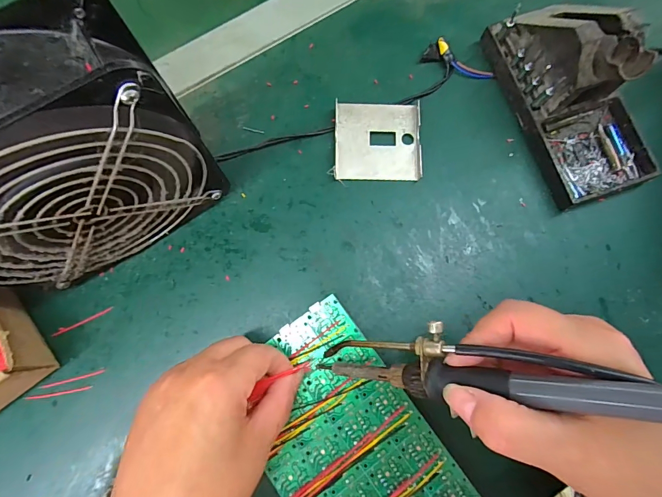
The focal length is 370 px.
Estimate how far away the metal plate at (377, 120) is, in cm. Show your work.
Edge pixels: (334, 141), (420, 141)
True span ≈ 6.9 cm
Apparent span = 420 - 334 = 86 px
Distance from the camera = focal length × true span / apparent span = 370 × 6.9 / 86 = 29.7 cm
